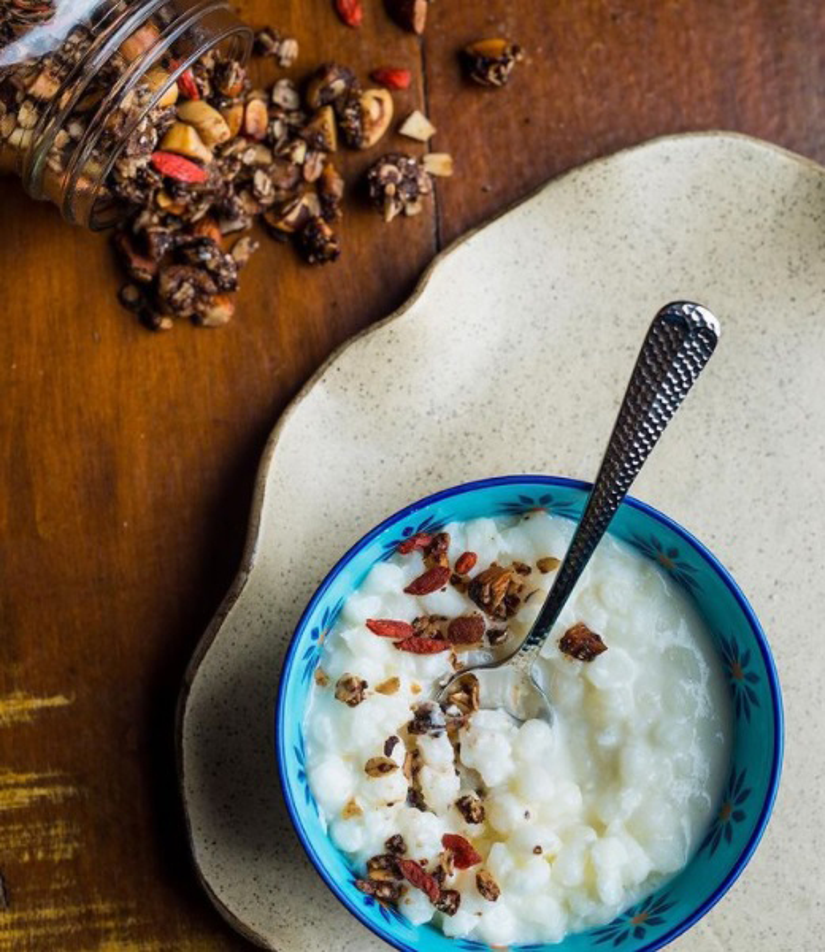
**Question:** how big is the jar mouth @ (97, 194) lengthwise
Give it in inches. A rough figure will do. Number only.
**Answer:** 3

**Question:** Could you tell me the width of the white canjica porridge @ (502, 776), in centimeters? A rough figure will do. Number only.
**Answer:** 10

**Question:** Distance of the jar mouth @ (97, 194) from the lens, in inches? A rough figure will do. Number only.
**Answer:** 20

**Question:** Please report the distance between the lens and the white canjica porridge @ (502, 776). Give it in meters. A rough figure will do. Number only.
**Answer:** 0.47

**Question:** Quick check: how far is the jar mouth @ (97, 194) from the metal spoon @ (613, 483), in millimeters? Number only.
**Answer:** 161

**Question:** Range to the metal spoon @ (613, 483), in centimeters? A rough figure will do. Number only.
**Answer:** 46

